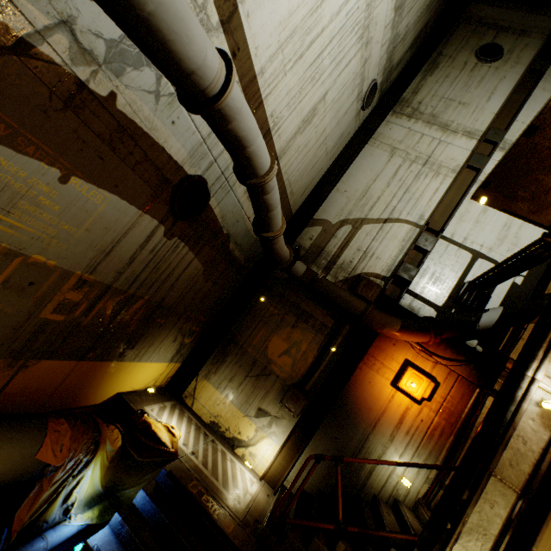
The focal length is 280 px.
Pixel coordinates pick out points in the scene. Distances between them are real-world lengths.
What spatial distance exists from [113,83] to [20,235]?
6.29ft

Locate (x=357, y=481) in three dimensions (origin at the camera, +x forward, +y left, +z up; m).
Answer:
(6.34, -1.89, -4.74)

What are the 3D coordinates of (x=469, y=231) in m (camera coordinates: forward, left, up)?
(7.59, -5.35, 1.22)

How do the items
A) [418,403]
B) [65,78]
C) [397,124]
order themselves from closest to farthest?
[65,78], [418,403], [397,124]

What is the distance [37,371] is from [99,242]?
2196 mm

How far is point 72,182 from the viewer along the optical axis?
10.3 ft

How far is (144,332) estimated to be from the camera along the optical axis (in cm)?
565

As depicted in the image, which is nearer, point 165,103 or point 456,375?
point 165,103

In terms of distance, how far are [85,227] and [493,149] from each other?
1026cm

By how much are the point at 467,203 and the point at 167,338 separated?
8.85 meters

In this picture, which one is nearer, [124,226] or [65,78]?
[65,78]

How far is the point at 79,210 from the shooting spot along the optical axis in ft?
11.0

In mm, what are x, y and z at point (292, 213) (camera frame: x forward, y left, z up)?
(8438, -514, 1912)

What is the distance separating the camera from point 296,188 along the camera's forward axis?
7777mm

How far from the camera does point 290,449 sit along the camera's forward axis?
266 inches

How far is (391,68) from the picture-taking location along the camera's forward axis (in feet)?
28.6

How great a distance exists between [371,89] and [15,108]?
8.71 m

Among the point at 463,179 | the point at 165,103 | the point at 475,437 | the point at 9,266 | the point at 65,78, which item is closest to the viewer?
the point at 65,78

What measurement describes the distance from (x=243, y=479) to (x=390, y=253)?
6.74 metres

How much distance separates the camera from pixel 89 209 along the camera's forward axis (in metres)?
3.45

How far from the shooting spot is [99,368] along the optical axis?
202 inches

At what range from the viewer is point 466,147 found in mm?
8375

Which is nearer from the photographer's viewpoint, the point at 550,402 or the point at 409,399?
the point at 550,402
